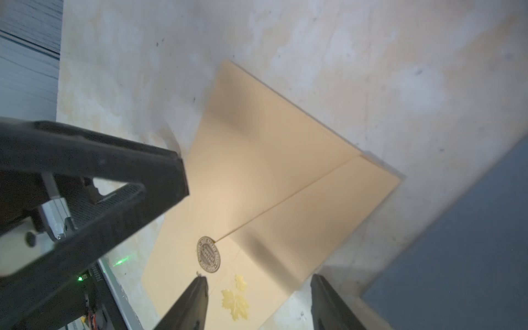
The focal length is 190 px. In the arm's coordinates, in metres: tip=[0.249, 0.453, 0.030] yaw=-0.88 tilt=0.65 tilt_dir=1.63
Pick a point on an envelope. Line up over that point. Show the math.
Envelope: at (271, 171)
Where the gripper would land: (274, 267)
Gap right in the image ≈ -0.001 m
Gap up in the image ≈ 0.051 m
Image right, in the arm's axes = (cos(yaw), sin(yaw)) = (cos(-0.88), sin(-0.88)) = (0.637, -0.771)
Image up, in the arm's axes = (-sin(yaw), cos(yaw)) = (0.771, 0.637)
Move = gap right × image right + gap up × image up = -0.001 × (0.637, -0.771) + 0.051 × (0.771, 0.637) = (0.039, 0.033) m
Goal = tip + move = (0.249, 0.453) + (0.039, 0.033) = (0.288, 0.486) m
Distance to move = √(0.039² + 0.033²) = 0.051 m
Lined up before the move (within 0.02 m)? 0.051 ≥ 0.02, so no
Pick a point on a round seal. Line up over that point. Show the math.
Round seal: at (208, 255)
Where the gripper would land: (274, 267)
Gap right in the image ≈ -0.053 m
Gap up in the image ≈ -0.007 m, ignoring height (the point only appears above the landing spot because of the viewpoint)
Image right, in the arm's axes = (cos(yaw), sin(yaw)) = (cos(-0.88), sin(-0.88)) = (0.637, -0.771)
Image up, in the arm's axes = (-sin(yaw), cos(yaw)) = (0.771, 0.637)
Move = gap right × image right + gap up × image up = -0.053 × (0.637, -0.771) + (-0.007) × (0.771, 0.637) = (-0.039, 0.036) m
Goal = tip + move = (0.249, 0.453) + (-0.039, 0.036) = (0.210, 0.489) m
Distance to move = √((-0.039)² + 0.036²) = 0.053 m
Lined up before the move (within 0.02 m)? 0.053 ≥ 0.02, so no
